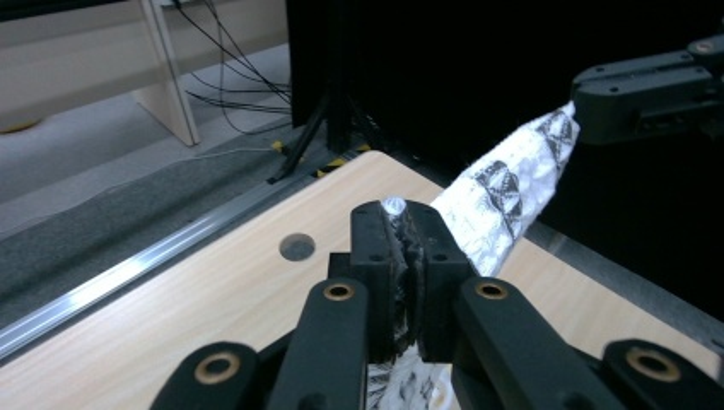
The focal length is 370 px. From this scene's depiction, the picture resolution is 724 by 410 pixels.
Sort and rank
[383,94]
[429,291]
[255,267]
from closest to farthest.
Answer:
1. [429,291]
2. [255,267]
3. [383,94]

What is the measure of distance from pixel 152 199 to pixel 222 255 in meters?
1.104

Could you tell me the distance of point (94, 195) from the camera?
1.396 m

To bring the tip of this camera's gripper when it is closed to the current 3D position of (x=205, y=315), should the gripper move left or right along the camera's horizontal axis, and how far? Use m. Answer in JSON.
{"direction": "left", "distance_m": 0.191}

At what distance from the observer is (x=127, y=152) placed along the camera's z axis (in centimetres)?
158.6

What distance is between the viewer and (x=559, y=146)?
15.0 centimetres

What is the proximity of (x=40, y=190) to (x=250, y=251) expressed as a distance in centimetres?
140.2

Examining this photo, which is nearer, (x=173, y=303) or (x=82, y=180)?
(x=173, y=303)

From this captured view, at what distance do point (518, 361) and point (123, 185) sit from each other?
169.4 cm

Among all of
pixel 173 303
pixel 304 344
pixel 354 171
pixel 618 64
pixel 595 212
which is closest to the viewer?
pixel 304 344

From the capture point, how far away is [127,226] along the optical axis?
130.6 cm

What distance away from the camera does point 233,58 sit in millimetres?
1615

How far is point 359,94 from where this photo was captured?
1.504 metres

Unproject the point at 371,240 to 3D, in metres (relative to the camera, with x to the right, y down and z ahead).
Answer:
(0.002, 0.008, 0.087)

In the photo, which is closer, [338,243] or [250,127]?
[338,243]

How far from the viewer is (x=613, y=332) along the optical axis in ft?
1.446

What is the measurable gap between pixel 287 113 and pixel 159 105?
1.894 feet

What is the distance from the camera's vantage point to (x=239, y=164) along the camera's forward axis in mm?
1582

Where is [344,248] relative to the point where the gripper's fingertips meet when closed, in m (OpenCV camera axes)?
(-0.034, 0.052, 0.397)

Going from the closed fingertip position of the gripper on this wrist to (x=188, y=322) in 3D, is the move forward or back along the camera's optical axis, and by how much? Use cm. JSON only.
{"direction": "forward", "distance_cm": 30.8}

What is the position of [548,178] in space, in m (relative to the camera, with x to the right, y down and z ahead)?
(0.077, -0.011, 0.151)

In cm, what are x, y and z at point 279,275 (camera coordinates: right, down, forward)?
(-10.6, 9.0, 47.3)

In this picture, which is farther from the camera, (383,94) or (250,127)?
(250,127)

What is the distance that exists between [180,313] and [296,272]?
0.464 feet

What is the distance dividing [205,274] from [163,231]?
0.978 metres

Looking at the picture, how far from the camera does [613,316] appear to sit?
0.455 meters

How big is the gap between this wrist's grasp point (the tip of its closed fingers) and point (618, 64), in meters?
0.116
